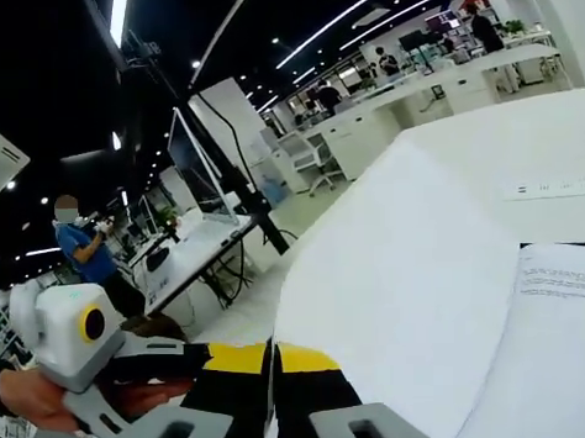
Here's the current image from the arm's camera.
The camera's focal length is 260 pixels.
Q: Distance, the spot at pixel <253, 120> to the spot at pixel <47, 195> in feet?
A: 13.1
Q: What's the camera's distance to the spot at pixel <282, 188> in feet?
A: 13.4
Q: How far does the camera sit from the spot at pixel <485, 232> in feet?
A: 0.9
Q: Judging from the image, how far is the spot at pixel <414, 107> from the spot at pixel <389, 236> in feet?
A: 10.6
